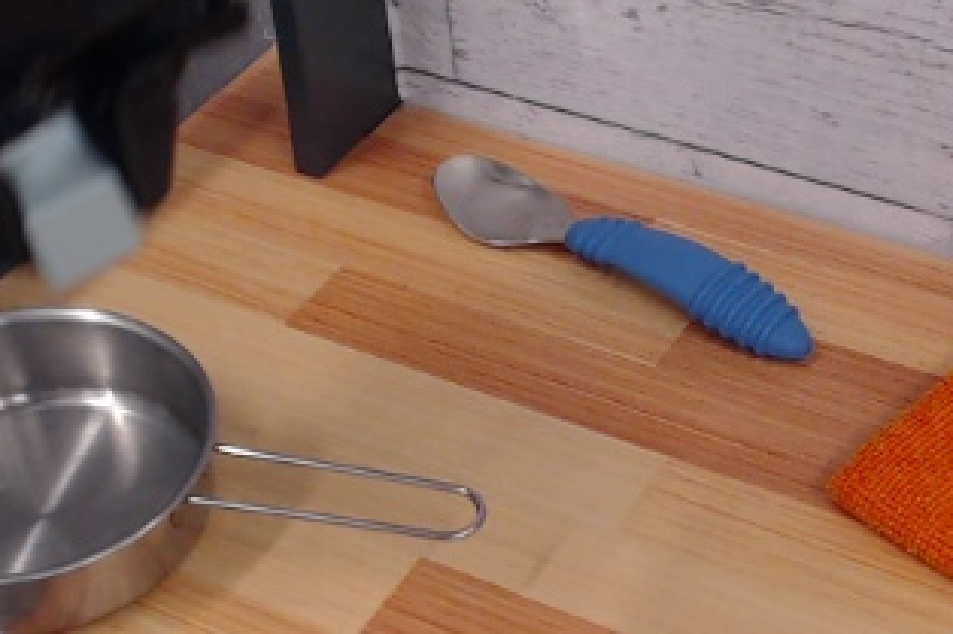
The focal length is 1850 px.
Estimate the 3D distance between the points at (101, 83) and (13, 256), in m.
0.046
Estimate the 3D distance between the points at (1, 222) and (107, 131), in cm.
3.5
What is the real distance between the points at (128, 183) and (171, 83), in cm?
4.1
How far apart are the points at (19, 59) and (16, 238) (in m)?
0.054
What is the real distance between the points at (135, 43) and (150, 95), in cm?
1.1
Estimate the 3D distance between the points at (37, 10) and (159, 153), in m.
0.058
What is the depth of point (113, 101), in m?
0.396
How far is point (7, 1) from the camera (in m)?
0.354
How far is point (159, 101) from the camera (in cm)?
40.1
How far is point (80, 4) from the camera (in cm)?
36.7
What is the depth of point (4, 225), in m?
0.404
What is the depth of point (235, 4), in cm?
40.5
